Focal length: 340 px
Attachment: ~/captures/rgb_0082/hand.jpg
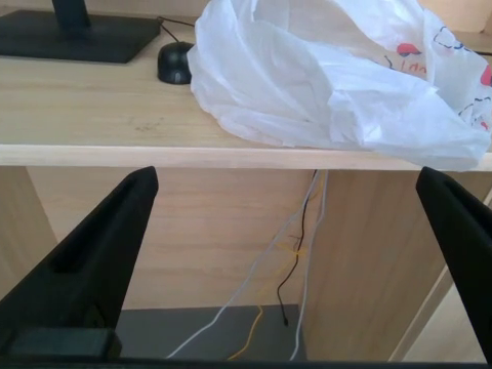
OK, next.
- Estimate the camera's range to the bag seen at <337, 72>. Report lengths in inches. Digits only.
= 6.8
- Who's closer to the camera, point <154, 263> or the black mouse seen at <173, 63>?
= black mouse seen at <173, 63>
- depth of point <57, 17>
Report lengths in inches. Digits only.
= 18.9
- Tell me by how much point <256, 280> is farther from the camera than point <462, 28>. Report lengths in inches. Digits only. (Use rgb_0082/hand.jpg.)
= 15.3
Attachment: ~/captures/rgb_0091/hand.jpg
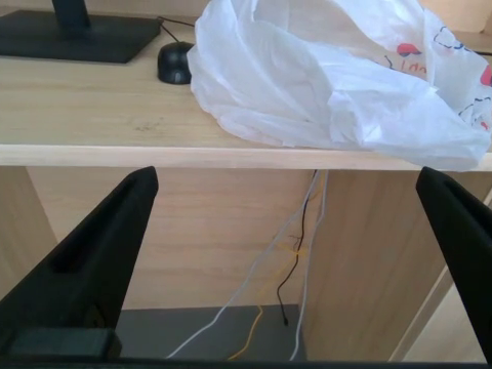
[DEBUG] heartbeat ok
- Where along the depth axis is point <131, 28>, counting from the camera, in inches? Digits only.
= 20.0
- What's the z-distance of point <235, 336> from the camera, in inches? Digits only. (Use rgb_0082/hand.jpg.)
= 42.2
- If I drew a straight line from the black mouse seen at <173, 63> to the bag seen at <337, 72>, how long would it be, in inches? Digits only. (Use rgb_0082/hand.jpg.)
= 9.7
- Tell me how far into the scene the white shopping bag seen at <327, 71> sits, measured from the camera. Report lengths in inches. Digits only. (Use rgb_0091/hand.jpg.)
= 6.8
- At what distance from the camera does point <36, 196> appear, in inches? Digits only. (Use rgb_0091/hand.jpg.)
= 33.2
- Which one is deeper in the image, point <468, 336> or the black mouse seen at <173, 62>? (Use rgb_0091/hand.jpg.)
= point <468, 336>
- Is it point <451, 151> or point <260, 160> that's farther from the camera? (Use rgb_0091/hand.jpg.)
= point <260, 160>
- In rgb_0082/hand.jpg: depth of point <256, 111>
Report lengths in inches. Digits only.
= 10.4
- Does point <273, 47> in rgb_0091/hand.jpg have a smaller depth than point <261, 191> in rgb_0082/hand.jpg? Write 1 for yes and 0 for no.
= 1
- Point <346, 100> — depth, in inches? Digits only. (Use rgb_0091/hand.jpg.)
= 6.6
